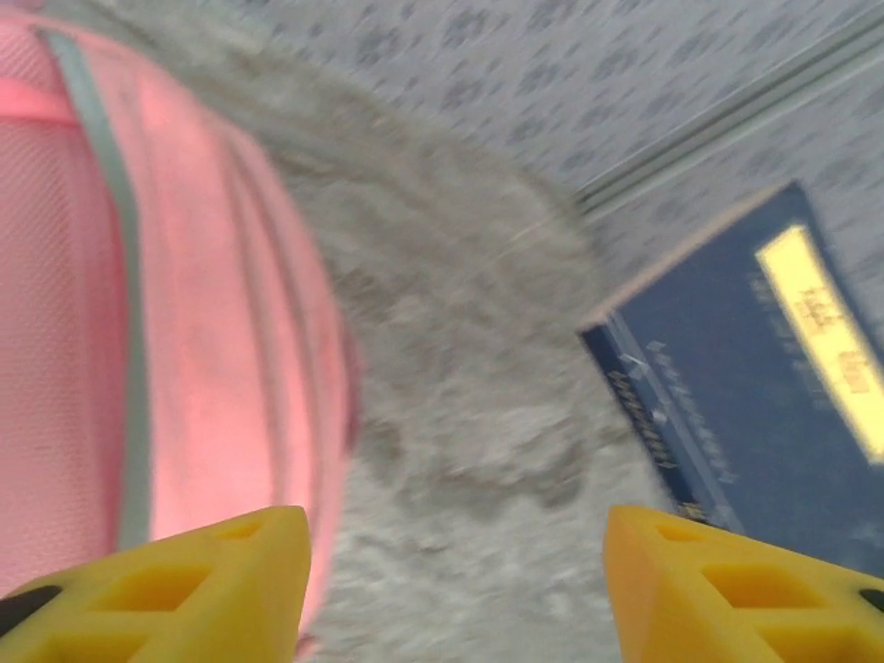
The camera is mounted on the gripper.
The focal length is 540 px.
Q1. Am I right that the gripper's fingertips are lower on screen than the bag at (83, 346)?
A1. Yes.

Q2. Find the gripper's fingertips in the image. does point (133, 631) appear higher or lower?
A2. Point (133, 631) is lower in the image.

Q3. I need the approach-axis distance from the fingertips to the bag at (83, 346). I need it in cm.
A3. Approx. 7.5 centimetres.

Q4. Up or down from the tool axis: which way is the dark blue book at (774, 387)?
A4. You'd move down.

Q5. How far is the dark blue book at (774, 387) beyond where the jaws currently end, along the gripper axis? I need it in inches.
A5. 3.5 inches or so.

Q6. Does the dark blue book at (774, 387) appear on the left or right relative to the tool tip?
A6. My answer: right.

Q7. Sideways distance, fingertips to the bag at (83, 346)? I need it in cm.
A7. Close to 11.3 centimetres to the left.

